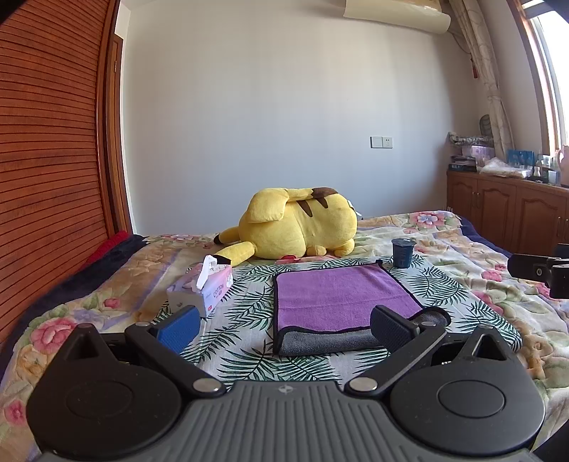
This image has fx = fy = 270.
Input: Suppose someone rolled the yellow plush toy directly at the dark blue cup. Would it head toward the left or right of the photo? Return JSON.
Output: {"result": "right"}
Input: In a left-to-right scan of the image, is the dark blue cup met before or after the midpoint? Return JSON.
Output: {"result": "after"}
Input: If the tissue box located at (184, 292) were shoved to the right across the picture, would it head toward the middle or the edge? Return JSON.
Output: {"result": "the middle"}
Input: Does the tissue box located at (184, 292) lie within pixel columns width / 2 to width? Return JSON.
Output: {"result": "no"}
